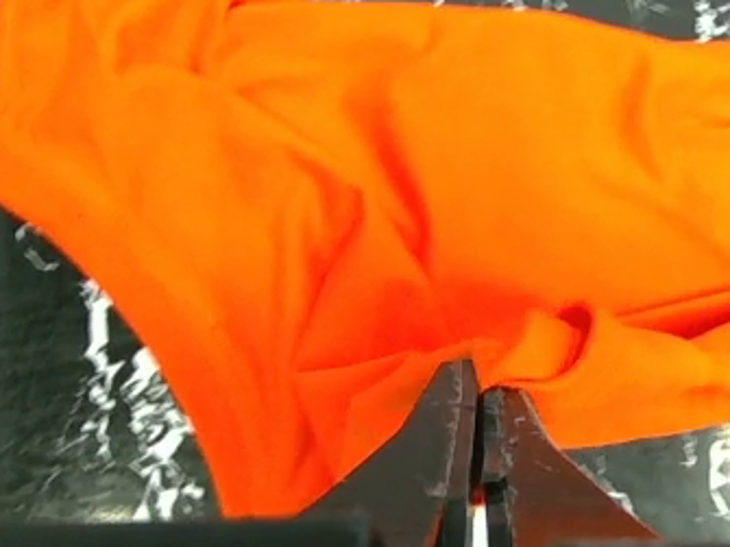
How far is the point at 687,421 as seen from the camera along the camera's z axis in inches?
14.13

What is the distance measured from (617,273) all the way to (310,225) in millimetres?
145

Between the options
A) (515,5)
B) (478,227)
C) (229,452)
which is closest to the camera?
(229,452)

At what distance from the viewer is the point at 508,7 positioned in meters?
0.429

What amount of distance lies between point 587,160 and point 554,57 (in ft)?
0.175

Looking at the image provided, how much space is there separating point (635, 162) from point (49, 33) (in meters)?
0.269

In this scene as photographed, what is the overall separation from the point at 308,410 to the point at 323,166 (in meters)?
0.108

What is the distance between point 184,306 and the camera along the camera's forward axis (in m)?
0.359

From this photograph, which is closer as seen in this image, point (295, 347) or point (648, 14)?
point (295, 347)

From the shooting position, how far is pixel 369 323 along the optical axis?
0.370 m

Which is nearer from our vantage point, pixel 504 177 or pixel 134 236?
pixel 134 236

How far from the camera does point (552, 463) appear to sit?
0.316 feet

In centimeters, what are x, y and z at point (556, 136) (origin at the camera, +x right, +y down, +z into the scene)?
(9.3, -6.7, 40.4)

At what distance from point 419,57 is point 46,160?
0.550ft

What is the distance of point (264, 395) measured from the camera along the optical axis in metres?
0.358

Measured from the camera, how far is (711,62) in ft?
1.361

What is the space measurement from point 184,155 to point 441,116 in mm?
116

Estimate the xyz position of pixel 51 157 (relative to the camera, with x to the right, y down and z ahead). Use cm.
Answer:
(-12.4, -4.6, 36.3)

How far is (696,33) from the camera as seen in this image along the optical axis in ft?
1.432

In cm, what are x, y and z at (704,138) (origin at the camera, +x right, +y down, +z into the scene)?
(17.2, -6.9, 41.2)

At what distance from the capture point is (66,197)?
36.1 centimetres

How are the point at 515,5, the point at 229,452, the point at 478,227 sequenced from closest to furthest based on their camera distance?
the point at 229,452, the point at 478,227, the point at 515,5

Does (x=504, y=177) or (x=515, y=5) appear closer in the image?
(x=504, y=177)
